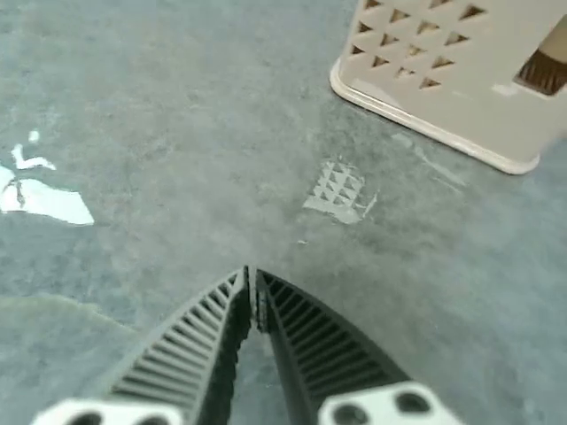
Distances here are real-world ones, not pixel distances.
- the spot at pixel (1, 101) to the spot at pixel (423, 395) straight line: 27.4 cm
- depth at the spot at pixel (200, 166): 23.2 cm
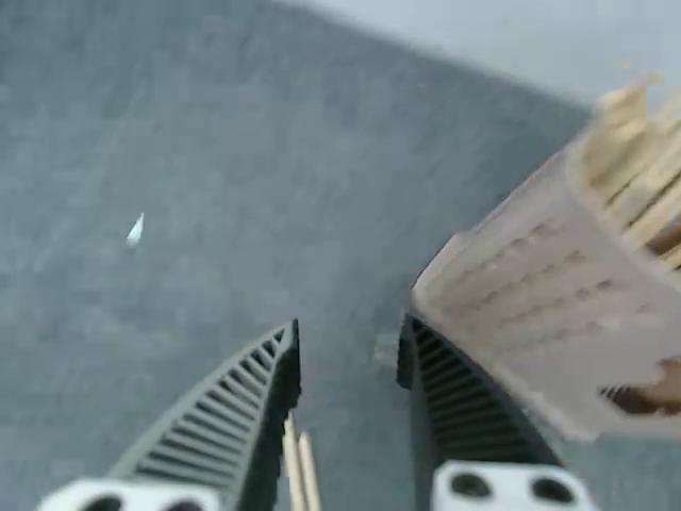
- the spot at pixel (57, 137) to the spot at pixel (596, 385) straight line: 33.7 cm
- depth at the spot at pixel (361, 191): 32.7 cm
